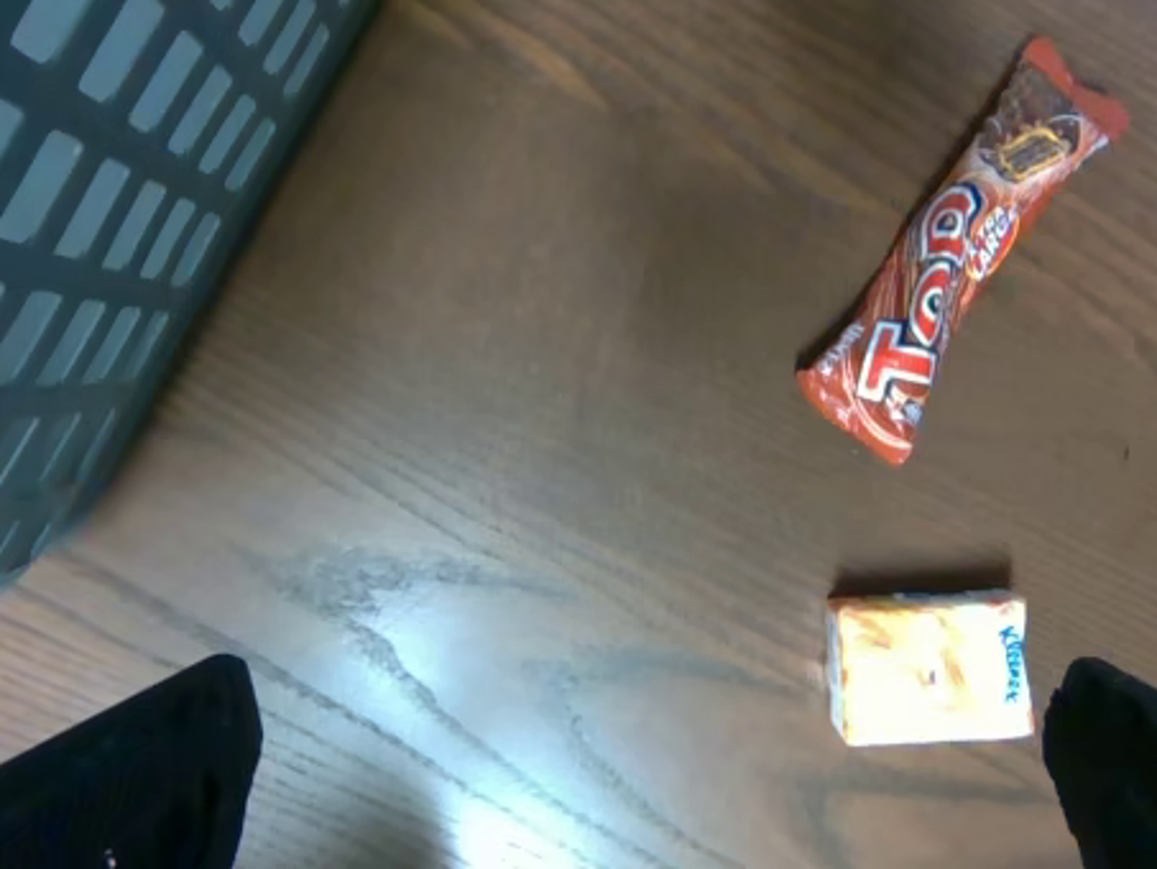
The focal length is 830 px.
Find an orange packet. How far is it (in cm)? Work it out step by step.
Pixel: (1056, 123)
Edge pixels: (843, 428), (1081, 86)
Size in pixels = sqrt((1081 - 843)**2 + (428 - 86)**2) = 417 px
Physical size ~ 17.0 cm
Distance from the camera = focal length * physical size / size in pixels = 830 * 17.0 / 417 = 33.8 cm
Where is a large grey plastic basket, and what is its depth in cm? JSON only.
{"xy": [72, 88], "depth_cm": 17.6}
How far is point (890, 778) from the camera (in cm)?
33.6
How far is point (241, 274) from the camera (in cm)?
32.1
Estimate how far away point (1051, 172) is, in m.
0.318
